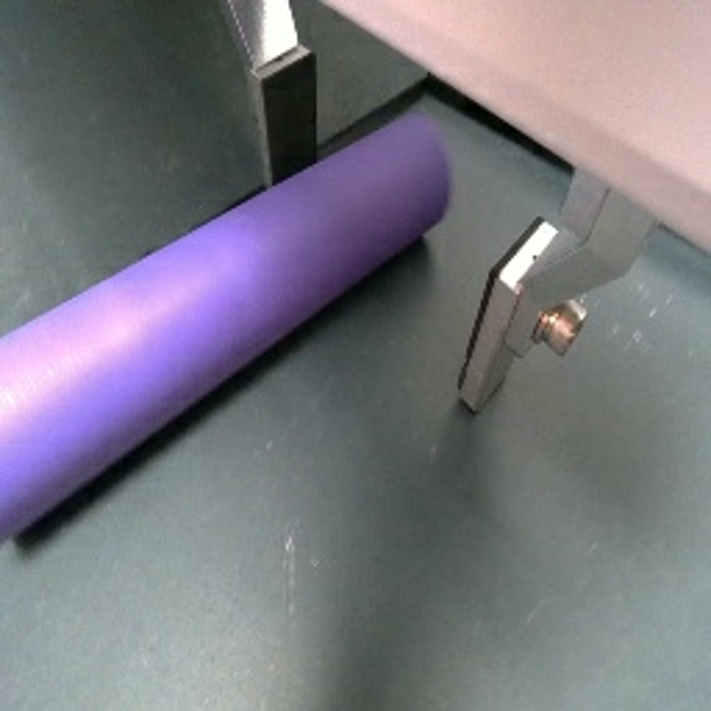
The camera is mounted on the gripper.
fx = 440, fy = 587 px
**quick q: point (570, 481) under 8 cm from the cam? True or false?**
False

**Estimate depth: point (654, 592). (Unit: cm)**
Somewhere near 10.4 cm.

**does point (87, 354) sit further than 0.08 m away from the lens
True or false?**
True

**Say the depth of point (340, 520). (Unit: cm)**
Roughly 11.1 cm.

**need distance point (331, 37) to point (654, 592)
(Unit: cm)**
Estimated: 18.9 cm.

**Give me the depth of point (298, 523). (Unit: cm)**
Estimated at 11.1 cm.

